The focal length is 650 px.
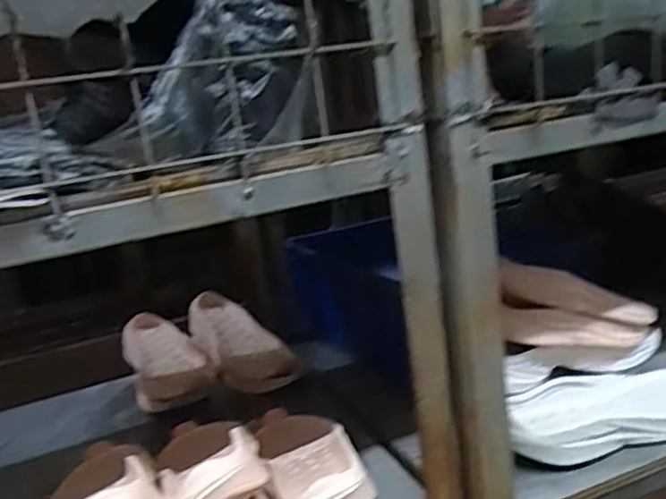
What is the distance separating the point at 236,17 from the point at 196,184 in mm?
125

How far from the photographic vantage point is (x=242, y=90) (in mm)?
480

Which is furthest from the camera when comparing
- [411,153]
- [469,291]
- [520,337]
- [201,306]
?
[201,306]

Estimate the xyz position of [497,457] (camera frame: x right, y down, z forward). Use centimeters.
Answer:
(15.8, 20.0, 62.2)

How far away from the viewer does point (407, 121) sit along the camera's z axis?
0.529 meters

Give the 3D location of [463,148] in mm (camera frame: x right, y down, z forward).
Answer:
(110, -85, 544)

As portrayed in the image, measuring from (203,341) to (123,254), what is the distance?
0.974m

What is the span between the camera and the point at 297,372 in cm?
97.0

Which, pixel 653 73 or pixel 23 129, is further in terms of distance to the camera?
pixel 653 73

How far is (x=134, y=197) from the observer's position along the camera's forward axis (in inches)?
18.59

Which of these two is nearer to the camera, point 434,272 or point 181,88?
point 181,88

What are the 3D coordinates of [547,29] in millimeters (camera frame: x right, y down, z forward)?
(184, -189, 556)

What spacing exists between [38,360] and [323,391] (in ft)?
3.518

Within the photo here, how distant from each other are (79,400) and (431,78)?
0.846 m

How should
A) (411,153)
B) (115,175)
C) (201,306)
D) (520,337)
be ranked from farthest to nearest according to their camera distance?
(201,306) > (520,337) > (411,153) > (115,175)

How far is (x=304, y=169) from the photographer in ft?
1.670

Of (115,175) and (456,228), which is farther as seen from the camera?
(456,228)

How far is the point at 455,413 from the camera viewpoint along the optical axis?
23.80 inches

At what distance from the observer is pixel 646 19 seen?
58.9cm

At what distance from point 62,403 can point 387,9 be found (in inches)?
34.81

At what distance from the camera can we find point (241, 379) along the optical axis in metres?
0.975

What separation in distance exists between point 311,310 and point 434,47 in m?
0.768

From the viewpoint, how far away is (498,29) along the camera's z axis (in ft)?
1.758
